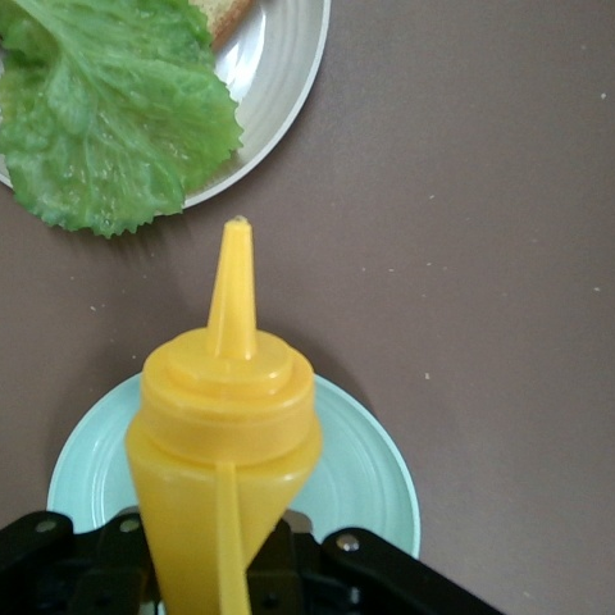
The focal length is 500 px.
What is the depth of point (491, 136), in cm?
25.6
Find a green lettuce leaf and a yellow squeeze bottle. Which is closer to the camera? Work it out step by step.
Green lettuce leaf: pixel (118, 122), depth: about 22.5 cm
Yellow squeeze bottle: pixel (224, 436), depth: about 9.8 cm
Comparison: 9.8 < 22.5
Answer: yellow squeeze bottle
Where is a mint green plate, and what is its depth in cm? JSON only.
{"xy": [360, 487], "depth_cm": 27.5}
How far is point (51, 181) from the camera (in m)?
0.23
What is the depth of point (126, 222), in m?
0.24
